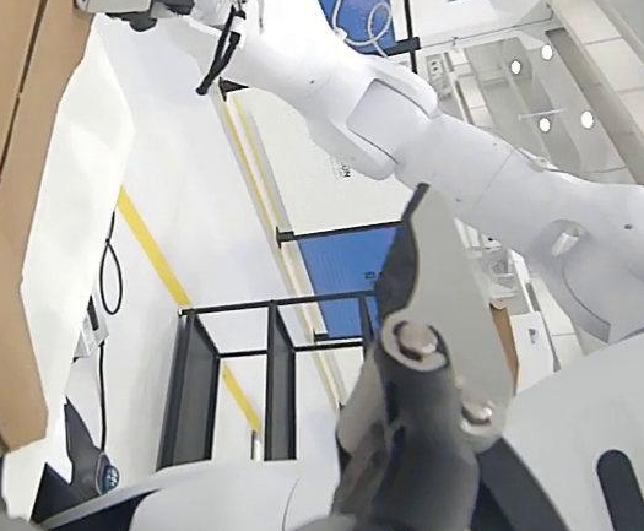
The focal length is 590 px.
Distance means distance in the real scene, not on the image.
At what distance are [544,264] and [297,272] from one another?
3.860 meters

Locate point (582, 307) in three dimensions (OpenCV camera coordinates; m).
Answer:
(0.233, 0.035, 0.611)

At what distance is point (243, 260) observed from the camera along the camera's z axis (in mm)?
3418

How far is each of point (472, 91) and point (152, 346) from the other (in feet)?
14.962

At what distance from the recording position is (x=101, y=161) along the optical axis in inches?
24.30

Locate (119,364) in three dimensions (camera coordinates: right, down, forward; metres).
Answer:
(-0.638, 0.326, 1.850)

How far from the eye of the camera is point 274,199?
4157 millimetres

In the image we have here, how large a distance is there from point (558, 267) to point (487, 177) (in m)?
0.115

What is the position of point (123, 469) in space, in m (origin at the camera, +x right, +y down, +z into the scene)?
(-0.598, 0.627, 1.795)

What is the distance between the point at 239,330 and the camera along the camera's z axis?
2901mm

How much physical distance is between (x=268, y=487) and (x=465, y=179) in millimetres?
338

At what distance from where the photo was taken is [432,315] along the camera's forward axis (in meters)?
0.102

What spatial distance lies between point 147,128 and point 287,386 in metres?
1.148

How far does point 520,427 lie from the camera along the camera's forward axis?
0.504m

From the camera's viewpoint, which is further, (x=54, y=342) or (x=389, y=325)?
(x=54, y=342)

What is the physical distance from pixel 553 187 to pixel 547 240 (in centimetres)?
5.1

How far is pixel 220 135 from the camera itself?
3.356 meters

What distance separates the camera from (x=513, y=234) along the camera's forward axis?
0.599 m

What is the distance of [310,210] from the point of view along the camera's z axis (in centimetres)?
434.4
